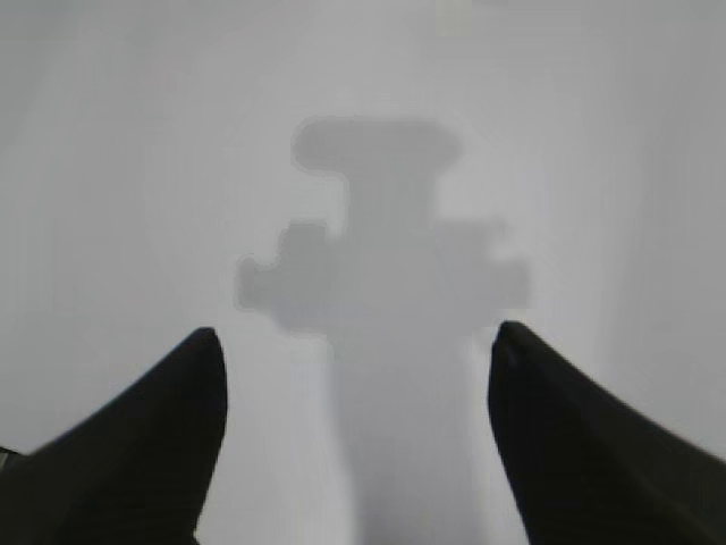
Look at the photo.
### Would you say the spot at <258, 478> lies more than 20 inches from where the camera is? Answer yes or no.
no

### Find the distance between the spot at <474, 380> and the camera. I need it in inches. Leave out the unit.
10

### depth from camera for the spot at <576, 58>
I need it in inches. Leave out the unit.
10

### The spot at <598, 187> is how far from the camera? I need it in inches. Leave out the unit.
10

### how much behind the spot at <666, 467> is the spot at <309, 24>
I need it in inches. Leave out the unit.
8

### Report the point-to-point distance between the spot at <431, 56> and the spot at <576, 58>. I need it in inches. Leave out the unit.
3

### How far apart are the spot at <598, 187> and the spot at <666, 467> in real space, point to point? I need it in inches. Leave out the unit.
9

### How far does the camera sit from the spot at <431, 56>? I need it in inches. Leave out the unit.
11

